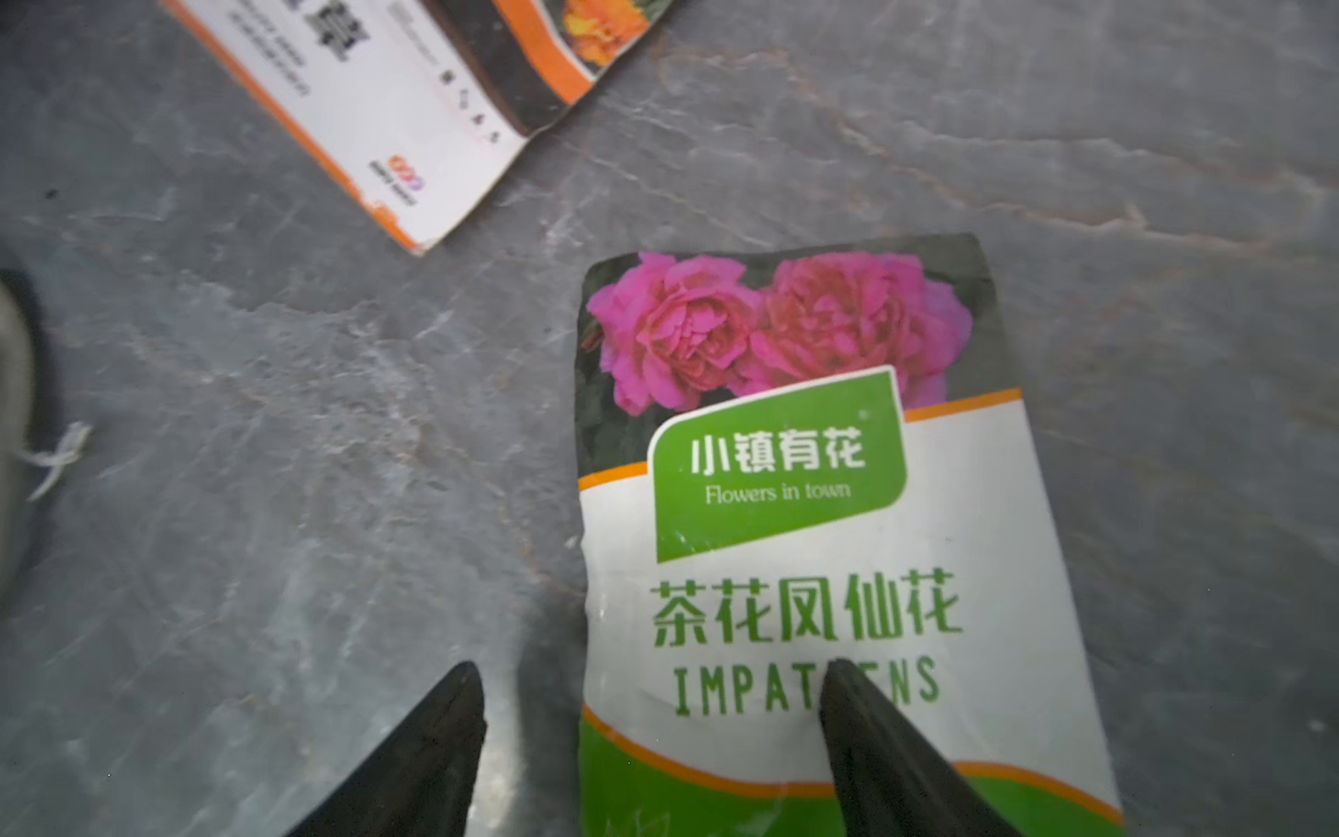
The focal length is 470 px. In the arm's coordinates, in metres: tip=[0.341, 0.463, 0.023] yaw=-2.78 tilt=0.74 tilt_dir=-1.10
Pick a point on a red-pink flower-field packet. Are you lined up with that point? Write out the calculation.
Red-pink flower-field packet: at (816, 513)
Spot straight below the gripper: (659, 681)
Gap right in the image ≈ 0.035 m
Gap up in the image ≈ 0.032 m
Image right, in the arm's axes = (cos(yaw), sin(yaw)) = (cos(-2.78), sin(-2.78)) = (-0.935, -0.354)
Image up, in the arm's axes = (-sin(yaw), cos(yaw)) = (0.354, -0.935)
Move = gap right × image right + gap up × image up = 0.035 × (-0.935, -0.354) + 0.032 × (0.354, -0.935) = (-0.021, -0.042) m
Target = tip + move = (0.341, 0.463) + (-0.021, -0.042) = (0.320, 0.421) m
Distance to move = √((-0.021)² + (-0.042)²) = 0.047 m
Lined up (within 0.02 m)? 0.047 ≥ 0.02, so no
